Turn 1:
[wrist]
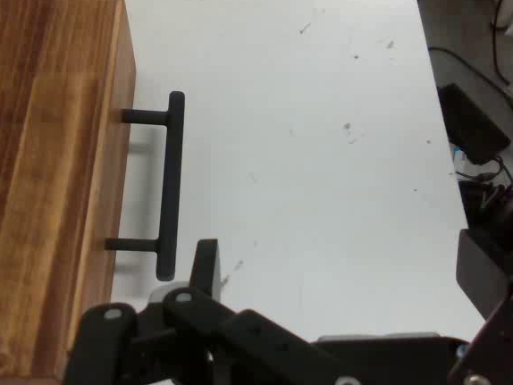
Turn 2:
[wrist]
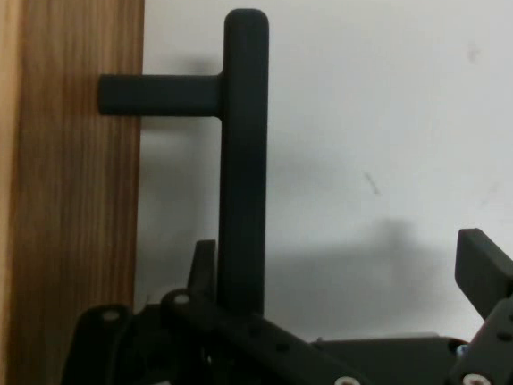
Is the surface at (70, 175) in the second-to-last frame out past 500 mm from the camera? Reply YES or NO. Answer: NO
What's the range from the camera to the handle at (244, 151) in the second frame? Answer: 162 mm
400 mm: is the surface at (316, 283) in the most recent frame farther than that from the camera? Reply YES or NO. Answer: NO
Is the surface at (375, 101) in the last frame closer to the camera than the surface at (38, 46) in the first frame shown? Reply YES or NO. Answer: YES
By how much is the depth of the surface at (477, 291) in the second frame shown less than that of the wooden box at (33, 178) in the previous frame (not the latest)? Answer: 197 mm
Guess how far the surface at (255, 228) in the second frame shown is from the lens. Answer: 161 mm
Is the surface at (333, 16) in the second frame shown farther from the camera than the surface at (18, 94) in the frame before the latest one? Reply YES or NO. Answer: NO
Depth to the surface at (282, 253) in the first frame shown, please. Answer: 488 mm
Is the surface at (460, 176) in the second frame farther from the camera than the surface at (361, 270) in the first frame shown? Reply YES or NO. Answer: NO
